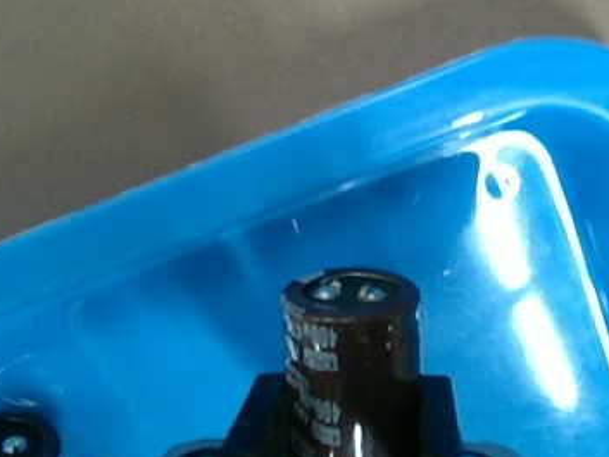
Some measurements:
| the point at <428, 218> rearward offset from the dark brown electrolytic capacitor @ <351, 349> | 2.7 cm |
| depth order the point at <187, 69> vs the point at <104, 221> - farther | the point at <187, 69> |
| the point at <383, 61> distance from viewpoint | 15.5 cm |
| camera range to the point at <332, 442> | 14.4 cm |
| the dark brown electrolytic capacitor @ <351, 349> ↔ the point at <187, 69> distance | 7.5 cm |
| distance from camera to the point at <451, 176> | 16.0 cm |
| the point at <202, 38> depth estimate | 15.6 cm |
